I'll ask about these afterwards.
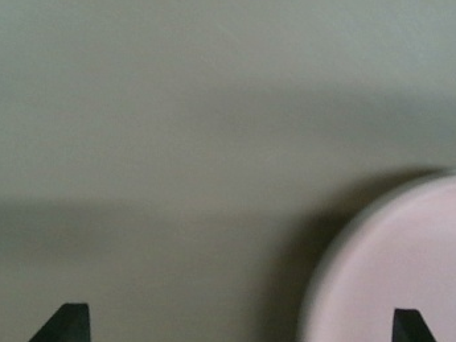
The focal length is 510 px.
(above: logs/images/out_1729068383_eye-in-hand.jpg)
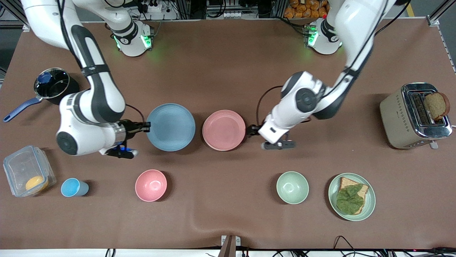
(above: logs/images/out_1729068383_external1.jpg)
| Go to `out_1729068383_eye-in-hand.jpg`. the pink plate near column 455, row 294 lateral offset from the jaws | 5 inches right |
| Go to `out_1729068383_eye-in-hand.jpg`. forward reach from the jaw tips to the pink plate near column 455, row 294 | 6 inches |
